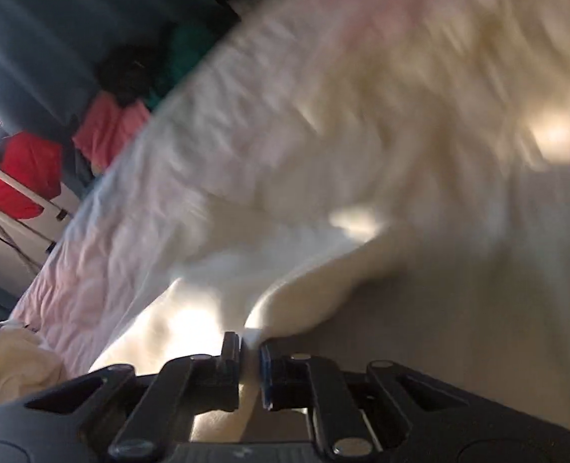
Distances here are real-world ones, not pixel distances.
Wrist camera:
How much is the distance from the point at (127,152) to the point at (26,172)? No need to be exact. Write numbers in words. Eighty-five centimetres
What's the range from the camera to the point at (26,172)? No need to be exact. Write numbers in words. One hundred nine centimetres
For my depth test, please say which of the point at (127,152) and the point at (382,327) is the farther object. The point at (127,152)
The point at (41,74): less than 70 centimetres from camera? No
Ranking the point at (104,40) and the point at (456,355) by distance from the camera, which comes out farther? The point at (104,40)
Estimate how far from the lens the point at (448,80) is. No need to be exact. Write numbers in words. Twenty-eight centimetres
